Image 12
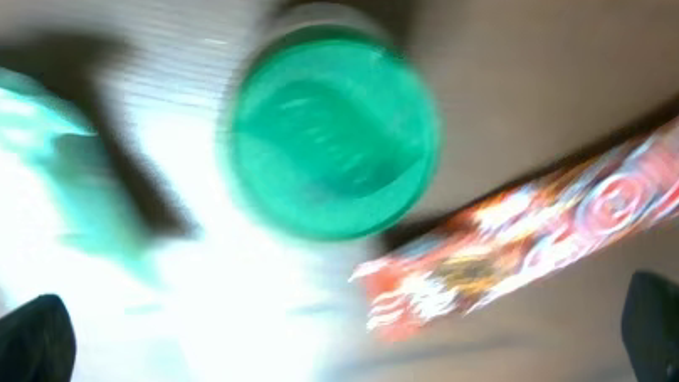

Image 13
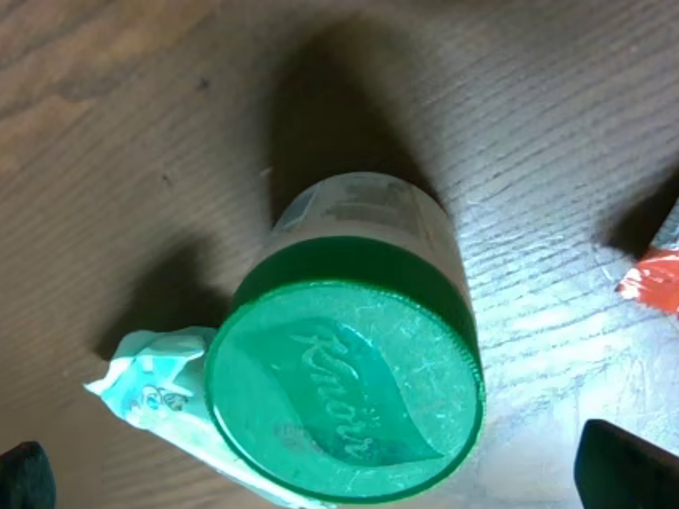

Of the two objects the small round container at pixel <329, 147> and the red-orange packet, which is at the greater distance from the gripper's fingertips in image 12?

red-orange packet

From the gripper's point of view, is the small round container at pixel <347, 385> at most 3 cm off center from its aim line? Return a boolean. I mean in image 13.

true

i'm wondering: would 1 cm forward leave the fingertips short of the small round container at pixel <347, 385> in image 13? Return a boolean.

true

